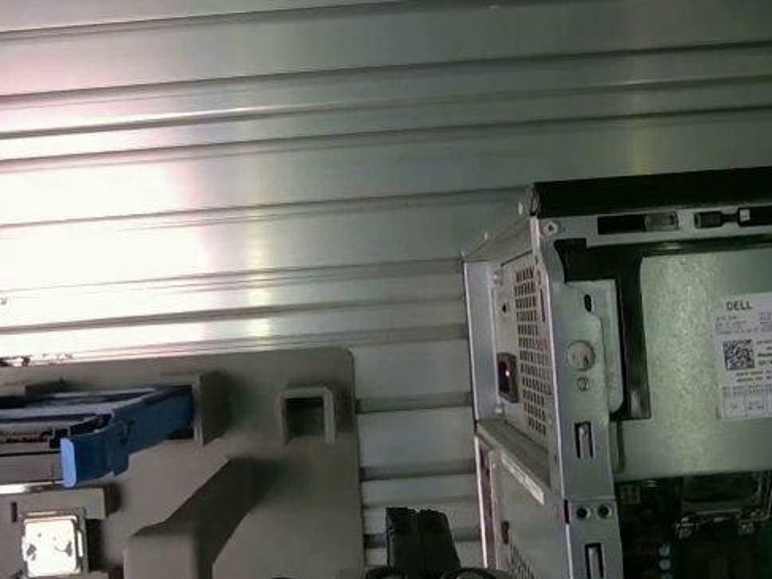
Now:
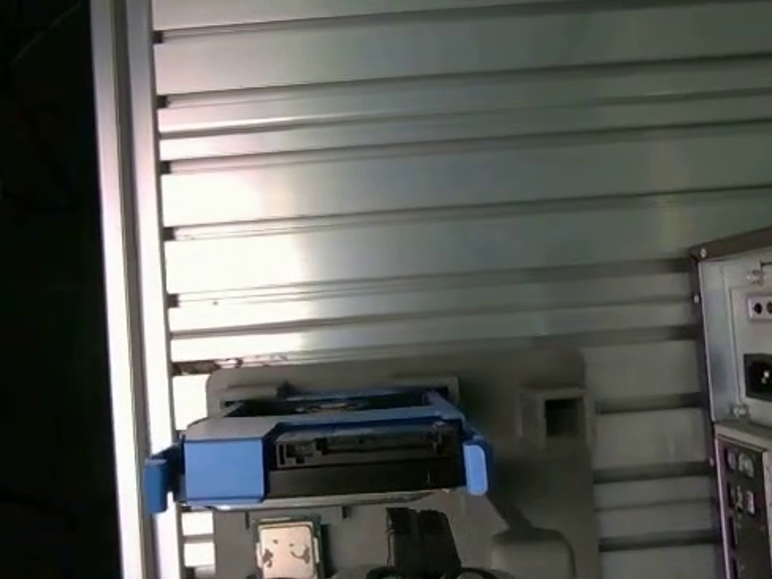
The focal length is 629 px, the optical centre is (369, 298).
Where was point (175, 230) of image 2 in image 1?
out of view
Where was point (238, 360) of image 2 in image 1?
[25, 359]
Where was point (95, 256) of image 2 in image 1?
hidden
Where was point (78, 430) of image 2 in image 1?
hidden
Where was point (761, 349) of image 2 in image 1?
[505, 349]
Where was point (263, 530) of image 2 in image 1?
[29, 524]
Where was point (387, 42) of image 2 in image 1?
[168, 47]
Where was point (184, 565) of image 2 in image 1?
out of view
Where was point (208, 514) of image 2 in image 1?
out of view
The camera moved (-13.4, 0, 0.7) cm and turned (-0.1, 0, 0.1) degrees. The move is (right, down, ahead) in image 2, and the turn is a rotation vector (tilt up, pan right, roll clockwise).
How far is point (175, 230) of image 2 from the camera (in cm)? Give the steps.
Match in image 1: out of view, so can't triangulate
Depth by eye ≈ 37.3 cm
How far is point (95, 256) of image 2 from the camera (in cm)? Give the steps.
Match in image 1: hidden, so can't triangulate
Depth by eye ≈ 119.9 cm
